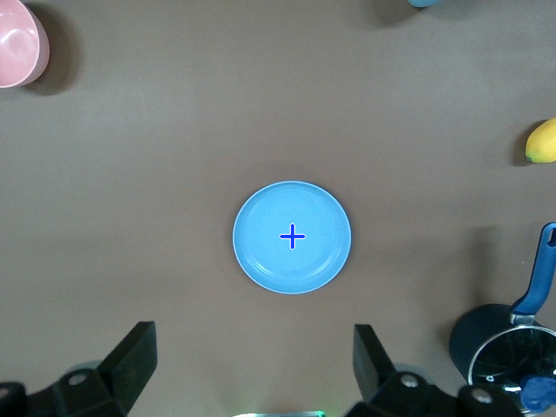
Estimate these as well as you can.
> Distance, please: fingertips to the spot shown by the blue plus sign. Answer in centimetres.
41.4 cm
